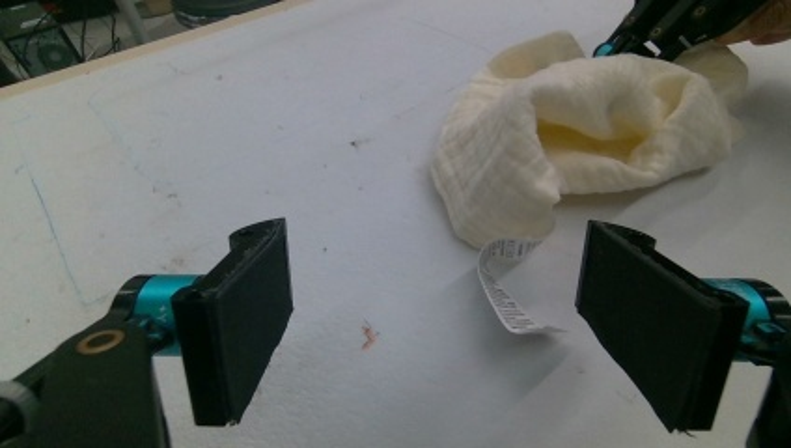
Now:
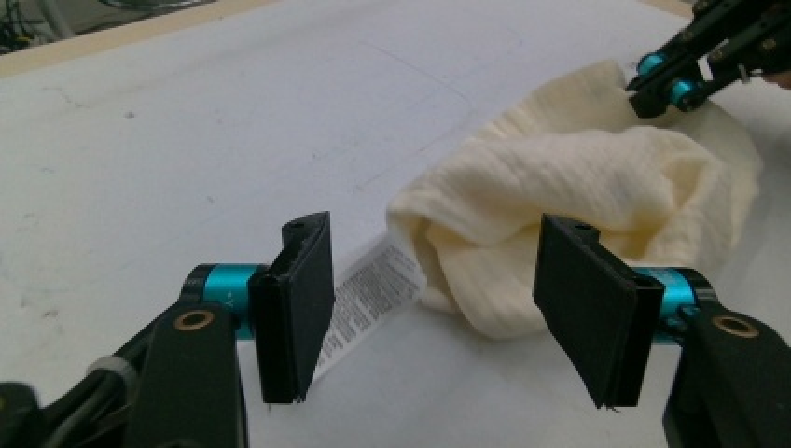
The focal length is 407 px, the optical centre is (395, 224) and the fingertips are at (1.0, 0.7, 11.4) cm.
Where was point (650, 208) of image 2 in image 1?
[635, 120]
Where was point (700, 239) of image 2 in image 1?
[676, 149]
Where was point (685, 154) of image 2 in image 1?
[667, 73]
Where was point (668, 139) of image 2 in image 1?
[650, 63]
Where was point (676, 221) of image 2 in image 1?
[655, 135]
